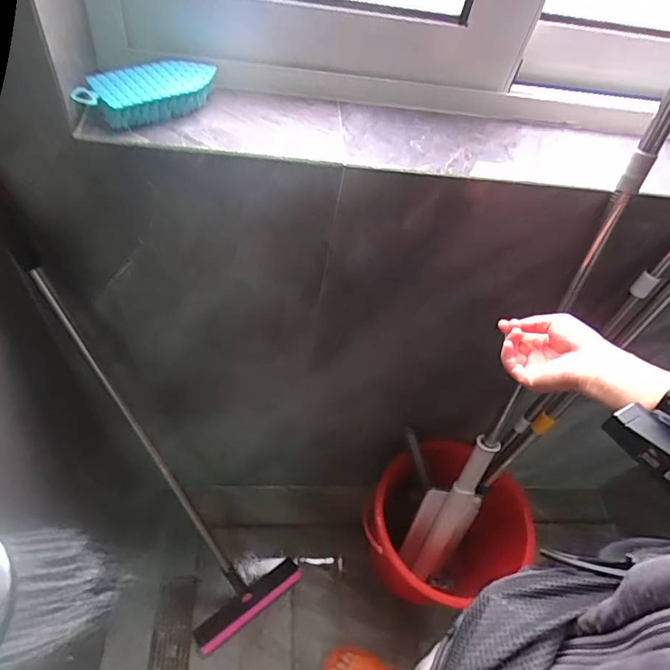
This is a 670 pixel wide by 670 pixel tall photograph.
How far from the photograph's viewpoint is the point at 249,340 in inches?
28.96

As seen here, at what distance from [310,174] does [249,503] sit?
93.0cm

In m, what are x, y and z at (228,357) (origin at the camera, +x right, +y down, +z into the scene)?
(-0.170, 0.036, 0.767)

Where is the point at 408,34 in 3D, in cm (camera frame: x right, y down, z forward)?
(8.5, -34.5, 54.8)

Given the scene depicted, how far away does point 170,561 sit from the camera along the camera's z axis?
43.09 inches

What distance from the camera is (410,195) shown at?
52.9 centimetres

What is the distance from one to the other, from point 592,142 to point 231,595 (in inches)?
43.21

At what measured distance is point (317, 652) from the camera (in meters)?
1.057

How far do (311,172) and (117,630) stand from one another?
3.369ft

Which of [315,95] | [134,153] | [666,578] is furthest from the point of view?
[315,95]

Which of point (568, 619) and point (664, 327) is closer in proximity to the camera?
point (568, 619)

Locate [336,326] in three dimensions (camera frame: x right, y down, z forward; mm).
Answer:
(2, -13, 728)

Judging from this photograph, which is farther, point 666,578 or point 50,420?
point 50,420

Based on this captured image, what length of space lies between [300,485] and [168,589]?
1.223 feet

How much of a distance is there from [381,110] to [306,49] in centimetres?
10.9

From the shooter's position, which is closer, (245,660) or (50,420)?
(50,420)

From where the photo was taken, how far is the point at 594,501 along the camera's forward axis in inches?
54.79

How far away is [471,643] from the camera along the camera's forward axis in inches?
13.52

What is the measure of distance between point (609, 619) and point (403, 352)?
1.754 feet

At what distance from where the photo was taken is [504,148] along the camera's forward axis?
566 mm

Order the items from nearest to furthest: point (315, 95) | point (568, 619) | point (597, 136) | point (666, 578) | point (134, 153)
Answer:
point (666, 578) < point (568, 619) < point (134, 153) < point (315, 95) < point (597, 136)

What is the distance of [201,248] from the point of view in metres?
0.580

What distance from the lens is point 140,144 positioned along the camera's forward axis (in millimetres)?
463
